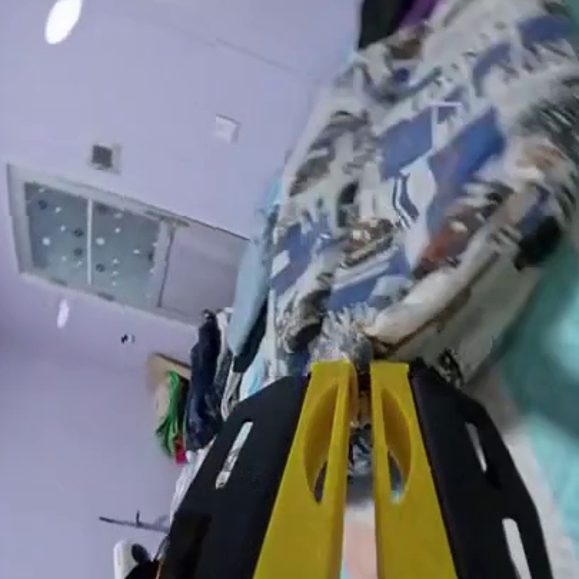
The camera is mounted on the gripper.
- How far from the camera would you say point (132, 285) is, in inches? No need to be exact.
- 92 inches.
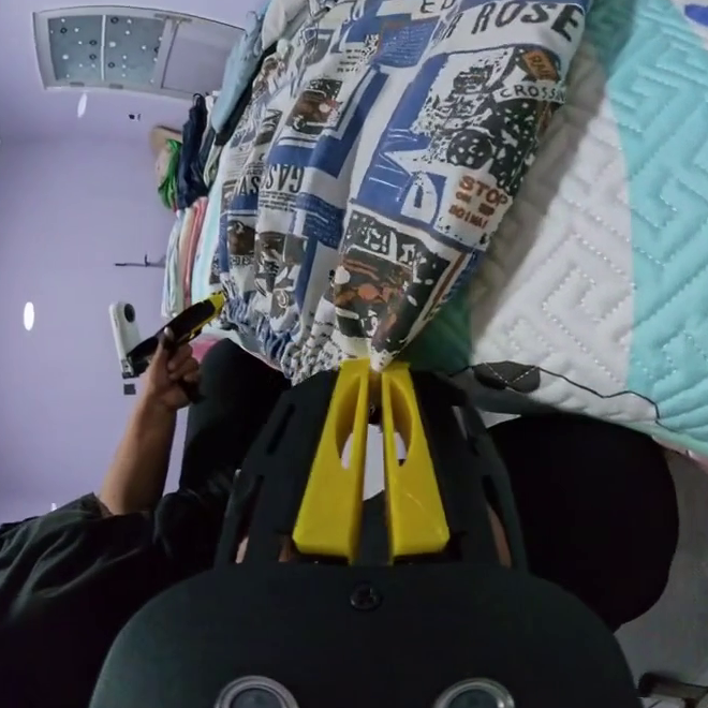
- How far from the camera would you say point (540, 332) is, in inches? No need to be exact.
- 4 inches.
